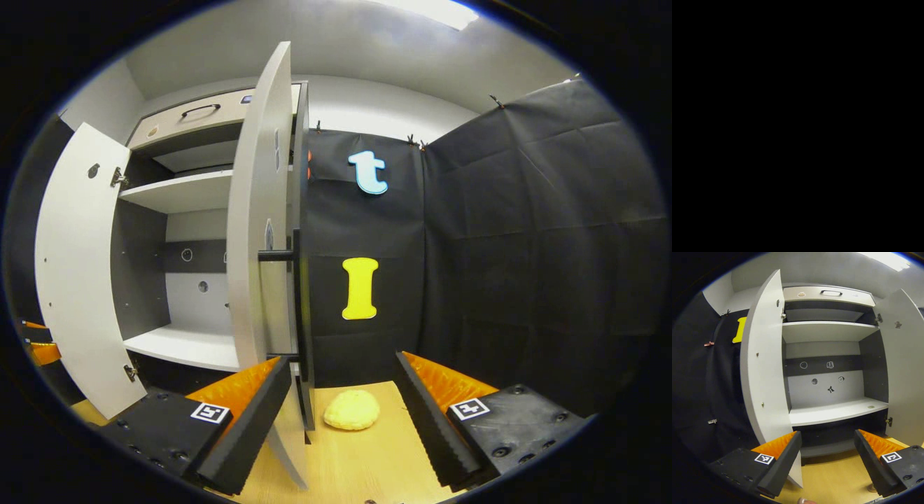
hey which is further back, the grey cabinet located at (827, 357) or point (868, 442)
the grey cabinet located at (827, 357)

Which has the lower depth value, point (906, 386) or point (811, 398)?
point (906, 386)

Which sits closer to the camera, point (824, 296) or point (838, 383), in this frame?
point (824, 296)

What distance is there between point (811, 398) and the grey cabinet located at (827, 357)?
318mm

Quick check: how far is point (824, 296) from point (906, 386)?
614mm

How far is point (794, 361) from me, looking through this camera?
700mm

